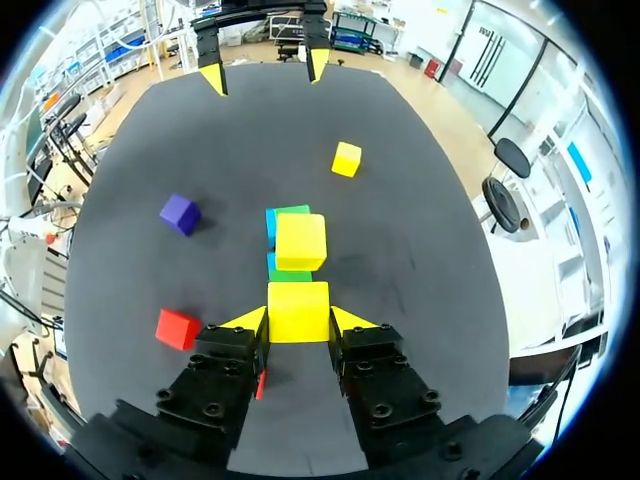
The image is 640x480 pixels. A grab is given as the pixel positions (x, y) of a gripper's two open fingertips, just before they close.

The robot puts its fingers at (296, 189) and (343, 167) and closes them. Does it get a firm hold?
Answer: No

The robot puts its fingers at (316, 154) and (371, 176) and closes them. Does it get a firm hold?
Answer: Yes

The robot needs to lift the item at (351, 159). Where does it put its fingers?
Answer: [[325, 157], [363, 169]]

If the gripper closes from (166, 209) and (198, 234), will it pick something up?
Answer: Yes

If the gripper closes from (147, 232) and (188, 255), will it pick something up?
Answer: No

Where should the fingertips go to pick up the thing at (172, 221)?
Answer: [[160, 224], [206, 220]]

